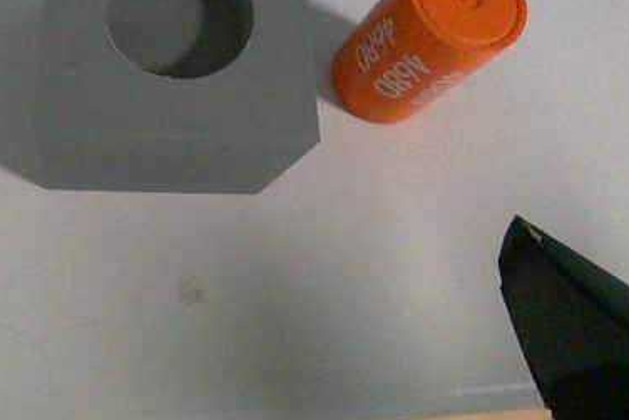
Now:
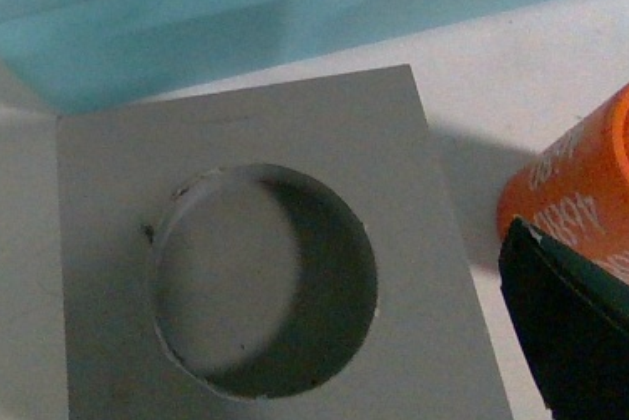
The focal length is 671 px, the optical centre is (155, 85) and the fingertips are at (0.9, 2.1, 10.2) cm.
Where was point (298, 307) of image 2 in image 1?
[194, 50]
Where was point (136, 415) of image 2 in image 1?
[84, 76]
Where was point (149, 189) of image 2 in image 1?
out of view
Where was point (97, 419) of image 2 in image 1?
[57, 75]
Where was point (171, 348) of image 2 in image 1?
[113, 43]
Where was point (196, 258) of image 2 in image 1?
[136, 5]
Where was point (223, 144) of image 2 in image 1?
out of view
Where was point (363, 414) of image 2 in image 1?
[229, 94]
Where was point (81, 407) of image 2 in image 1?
[48, 66]
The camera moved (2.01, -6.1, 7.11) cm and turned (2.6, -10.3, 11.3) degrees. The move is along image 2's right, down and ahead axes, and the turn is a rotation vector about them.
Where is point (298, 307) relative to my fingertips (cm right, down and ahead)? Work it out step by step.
In image 1: (194, 50)
Lens distortion: small
With the camera's turn undone = (194, 50) rotated by (-2.6, 10.3, -11.3) degrees = (312, 61)
Parallax in y = 61 - 307 = -246 px
Pixels from centre = 61 - 85 = -24 px
Depth = (focal length · move down - pixels from centre · move ahead) / parallax = (671 · (-6.1) - (-24) · 7.11) / (-246) = (-4093.1 - (-170.64)) / (-246) = -3922.46 / (-246) = 15.9 cm
Right of the camera = (x - centre x) · depth / focal length = (298 - 155) · 15.9 / 671 = 3.4 cm
Down from the camera = (y - centre y) · depth / focal length = (307 - 85) · 15.9 / 671 = 5.3 cm
From the fingertips = (right, down, depth) - fingertips = (3.4, 5.3, 15.9) - (0.9, 2.1, 10.2) = (2.5, 3.2, 5.7) cm
Is that point where the fingertips would close? no
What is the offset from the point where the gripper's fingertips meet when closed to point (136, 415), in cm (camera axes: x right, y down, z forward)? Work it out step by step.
In image 1: (84, 76)
Lens distortion: small
With the camera's turn undone = (84, 76) rotated by (-2.6, 10.3, -11.3) degrees = (207, 109)
Parallax in y = 109 - 415 = -306 px
Pixels from centre = 109 - 85 = 24 px
Depth = (focal length · move down - pixels from centre · move ahead) / parallax = (671 · (-6.1) - 24 · 7.11) / (-306) = (-4093.1 - 170.64) / (-306) = -4263.74 / (-306) = 13.9 cm
Right of the camera = (x - centre x) · depth / focal length = (136 - 155) · 13.9 / 671 = -0.4 cm
Down from the camera = (y - centre y) · depth / focal length = (415 - 85) · 13.9 / 671 = 6.8 cm
From the fingertips = (right, down, depth) - fingertips = (-0.4, 6.8, 13.9) - (0.9, 2.1, 10.2) = (-1.3, 4.7, 3.7) cm
Is that point where the fingertips would close? no
